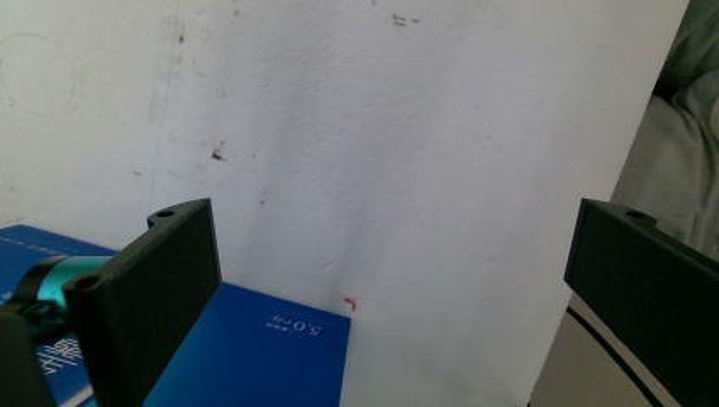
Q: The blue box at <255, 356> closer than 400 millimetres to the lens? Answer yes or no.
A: yes
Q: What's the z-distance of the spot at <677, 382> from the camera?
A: about 68 millimetres
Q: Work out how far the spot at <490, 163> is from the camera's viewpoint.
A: about 237 millimetres
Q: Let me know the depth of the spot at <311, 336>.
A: about 225 millimetres
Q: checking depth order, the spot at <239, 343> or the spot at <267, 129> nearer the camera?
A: the spot at <239, 343>
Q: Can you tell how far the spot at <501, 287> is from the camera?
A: about 252 millimetres
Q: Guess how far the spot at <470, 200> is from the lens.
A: about 242 millimetres
